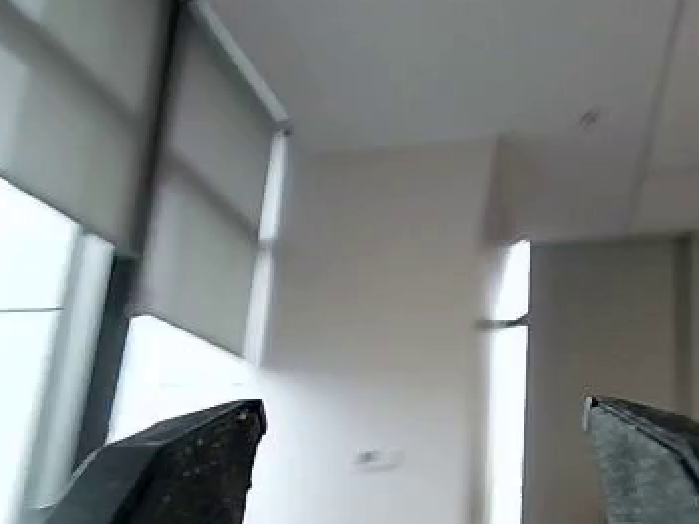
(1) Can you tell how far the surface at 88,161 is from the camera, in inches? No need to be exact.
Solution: 74 inches
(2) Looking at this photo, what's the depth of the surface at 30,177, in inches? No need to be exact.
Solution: 66 inches
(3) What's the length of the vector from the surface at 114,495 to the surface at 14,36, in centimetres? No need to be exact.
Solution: 190 centimetres
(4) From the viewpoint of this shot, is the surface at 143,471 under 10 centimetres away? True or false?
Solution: true
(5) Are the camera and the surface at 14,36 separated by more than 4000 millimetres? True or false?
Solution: false
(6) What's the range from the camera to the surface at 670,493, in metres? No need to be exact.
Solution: 0.07 metres
